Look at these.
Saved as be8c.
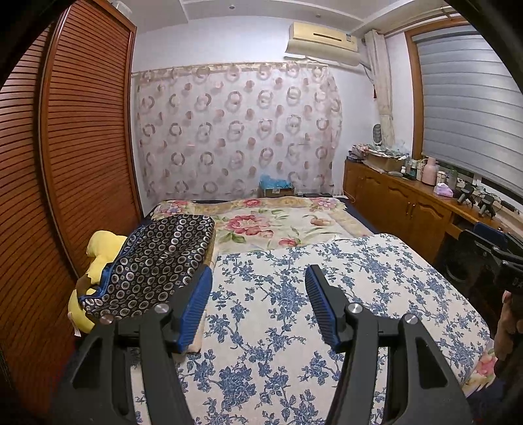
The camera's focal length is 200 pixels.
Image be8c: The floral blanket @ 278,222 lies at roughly 1.25 m from the camera.
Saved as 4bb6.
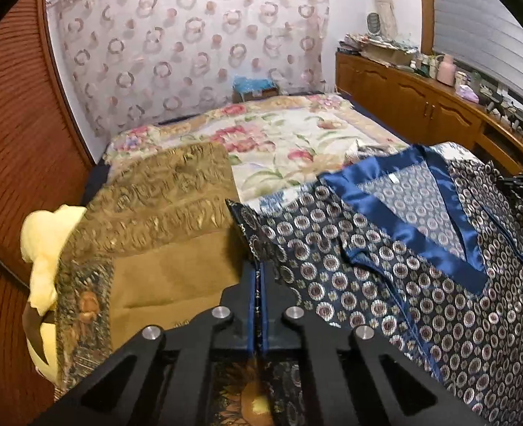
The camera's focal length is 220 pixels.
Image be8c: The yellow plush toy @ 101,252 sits 0.47 m from the camera.
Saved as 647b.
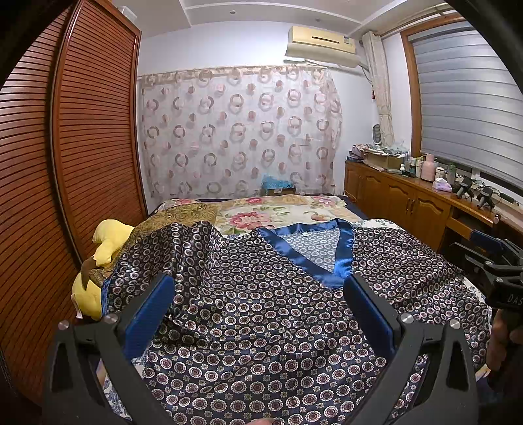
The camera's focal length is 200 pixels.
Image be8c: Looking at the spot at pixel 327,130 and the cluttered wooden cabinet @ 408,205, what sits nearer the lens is the cluttered wooden cabinet @ 408,205.
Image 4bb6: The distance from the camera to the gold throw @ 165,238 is 0.17 m.
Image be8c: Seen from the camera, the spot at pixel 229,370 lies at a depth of 0.22 m.
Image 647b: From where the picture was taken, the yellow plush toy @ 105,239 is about 0.51 m away.
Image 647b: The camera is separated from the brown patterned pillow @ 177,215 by 0.45 m.
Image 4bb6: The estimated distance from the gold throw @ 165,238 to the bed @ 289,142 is 0.81 m.
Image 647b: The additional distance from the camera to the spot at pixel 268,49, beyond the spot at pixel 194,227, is 1.27 m.
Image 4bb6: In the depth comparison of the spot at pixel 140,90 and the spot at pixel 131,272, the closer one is the spot at pixel 131,272.
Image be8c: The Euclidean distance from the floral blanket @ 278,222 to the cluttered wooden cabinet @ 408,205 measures 1.08 m.
